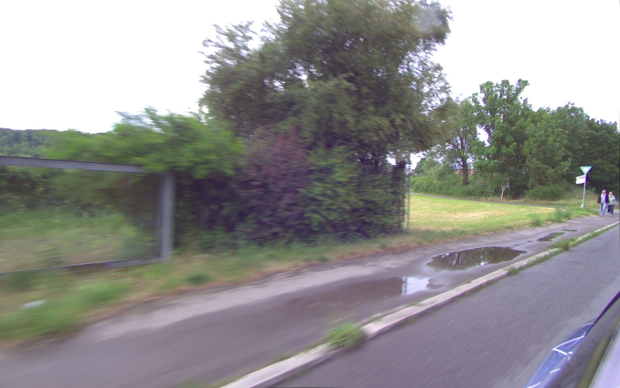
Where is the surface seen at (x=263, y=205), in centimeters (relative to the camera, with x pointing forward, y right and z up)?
(672, -89, -30)

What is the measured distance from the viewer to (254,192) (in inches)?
255

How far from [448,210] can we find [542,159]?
2402cm

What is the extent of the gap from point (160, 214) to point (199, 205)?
41.3 inches

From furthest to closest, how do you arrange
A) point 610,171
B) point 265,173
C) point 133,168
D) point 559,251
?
point 610,171 → point 559,251 → point 265,173 → point 133,168

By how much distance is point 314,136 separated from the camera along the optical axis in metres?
8.58

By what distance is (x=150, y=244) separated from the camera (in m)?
5.74

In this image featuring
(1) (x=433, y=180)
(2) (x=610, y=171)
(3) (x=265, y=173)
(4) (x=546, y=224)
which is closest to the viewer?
(3) (x=265, y=173)

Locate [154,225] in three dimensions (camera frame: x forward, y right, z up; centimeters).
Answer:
(577, -272, -61)

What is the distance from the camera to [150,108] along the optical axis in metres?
5.94

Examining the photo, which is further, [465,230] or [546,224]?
[546,224]

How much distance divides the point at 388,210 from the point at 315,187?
136 inches

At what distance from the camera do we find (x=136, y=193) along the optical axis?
20.3 ft

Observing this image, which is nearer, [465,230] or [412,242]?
[412,242]

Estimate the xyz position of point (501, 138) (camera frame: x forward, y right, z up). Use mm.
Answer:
(42589, 25963, 6657)

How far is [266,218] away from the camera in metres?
6.38

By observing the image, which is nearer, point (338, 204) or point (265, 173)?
point (265, 173)

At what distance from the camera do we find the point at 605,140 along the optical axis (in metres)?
38.8

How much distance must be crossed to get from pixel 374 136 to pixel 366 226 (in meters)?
2.43

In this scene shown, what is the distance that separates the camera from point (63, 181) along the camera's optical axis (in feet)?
17.8

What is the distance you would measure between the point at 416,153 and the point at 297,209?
5344mm

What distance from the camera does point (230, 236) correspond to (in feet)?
22.1

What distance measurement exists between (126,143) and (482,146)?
45.6 metres
